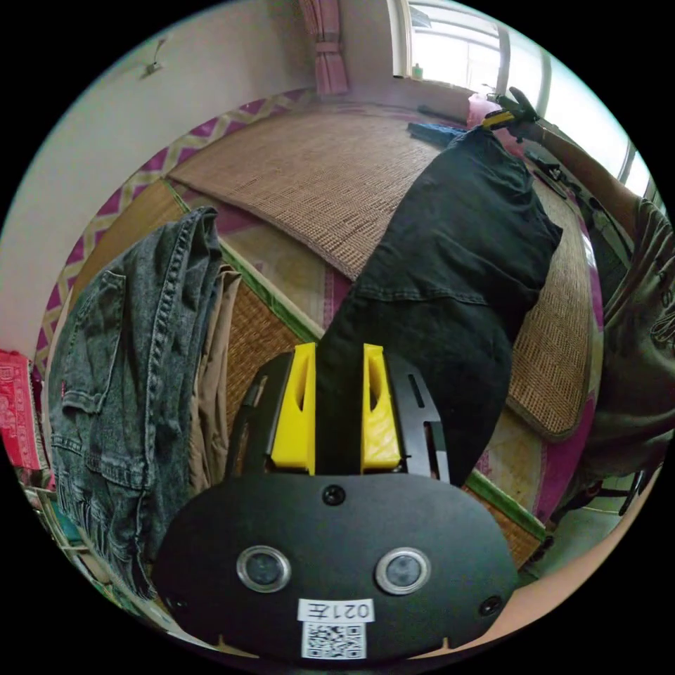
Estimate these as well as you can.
At what distance from the camera does pixel x=486, y=275 appear (cm)? 25.8cm.
From this vantage point, how far off is pixel x=244, y=339 (cm)? 24.6cm.
Which one is more in the foreground, pixel x=339, y=261 or pixel x=247, y=176? Pixel x=339, y=261.
Pixel x=287, y=275 is how far from the camera (cm)? 29.1cm.
whether pixel x=468, y=286 is farther from the viewer than pixel x=493, y=460 Yes.
For the log: distance between pixel x=244, y=339 and pixel x=486, y=275 (cm)? 37.4cm.
